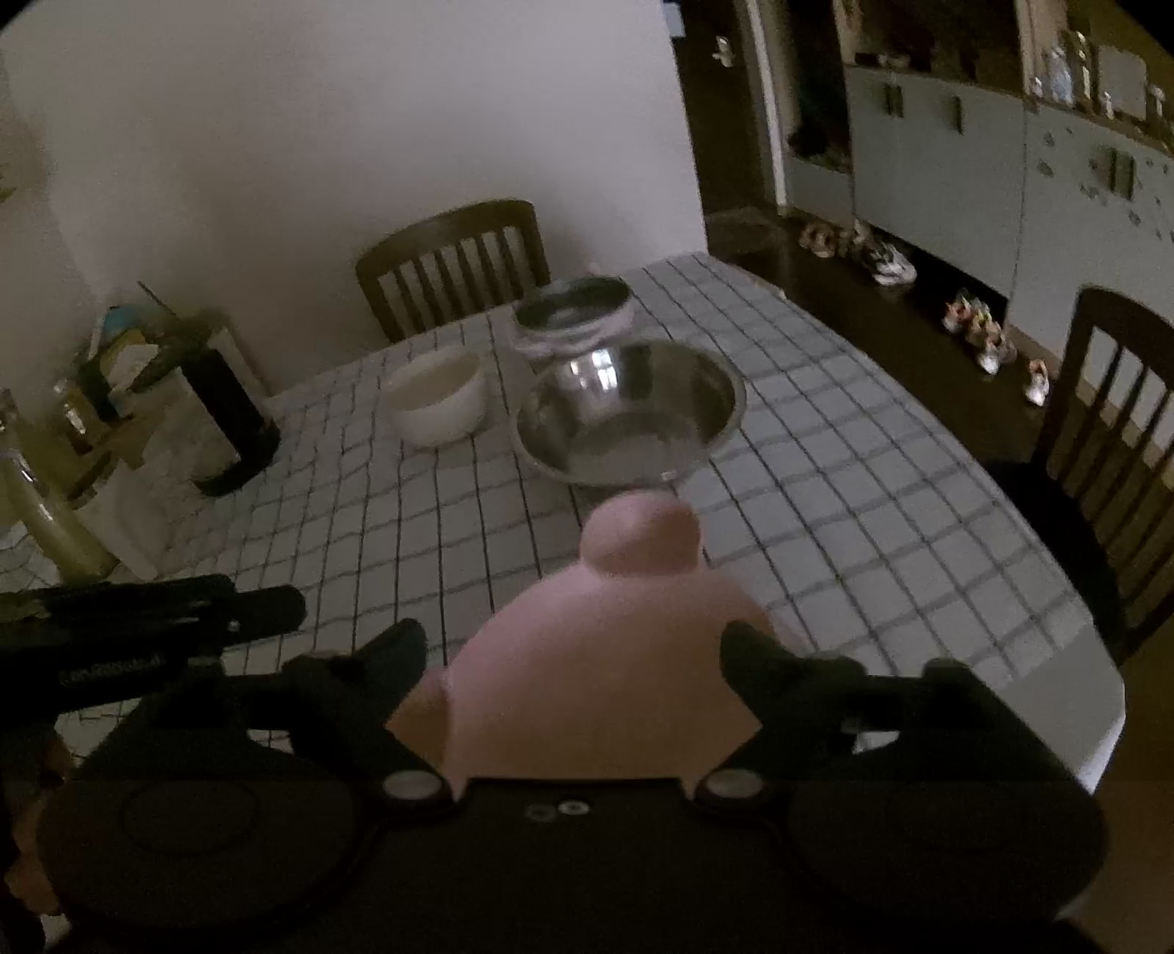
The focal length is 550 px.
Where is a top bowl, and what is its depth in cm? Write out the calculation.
Position in the image: (637, 412)
Opposite edges: (513, 421), (744, 408)
Span in the image = sqrt((744 - 513)**2 + (421 - 408)**2) = 231 px
Actual span ~ 18.4 cm
Distance = focal length * actual span / span in the image = 550 * 18.4 / 231 = 43.8 cm
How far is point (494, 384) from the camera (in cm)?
58.3
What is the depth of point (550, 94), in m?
1.016
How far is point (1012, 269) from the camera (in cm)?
138.3
